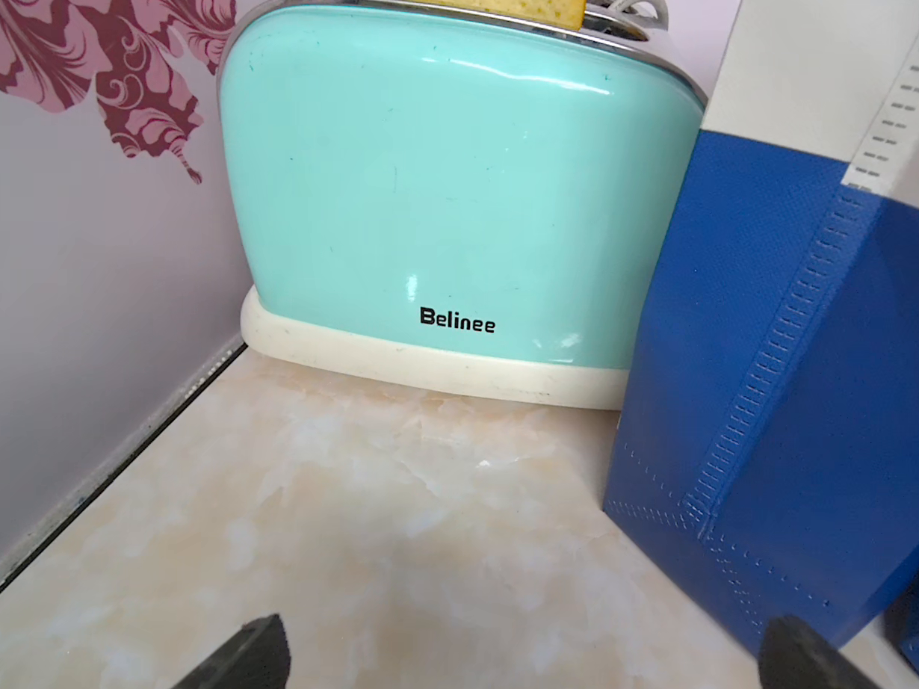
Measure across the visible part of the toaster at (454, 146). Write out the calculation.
Physical span ≈ 17.6 cm
Edge pixels: (428, 388), (470, 11)
Span in the image = sqrt((470 - 428)^2 + (388 - 11)^2) = 379 px
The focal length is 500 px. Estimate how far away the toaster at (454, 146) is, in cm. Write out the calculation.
Distance = focal length * physical span / span in the image = 500 * 17.6 / 379 = 23.2 cm
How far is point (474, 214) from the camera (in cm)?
23.2
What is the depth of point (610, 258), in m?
0.243
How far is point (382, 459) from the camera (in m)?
0.282
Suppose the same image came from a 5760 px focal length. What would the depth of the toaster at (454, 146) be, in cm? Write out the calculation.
Distance = focal length * physical span / span in the image = 5760 * 17.6 / 379 = 267.5 cm
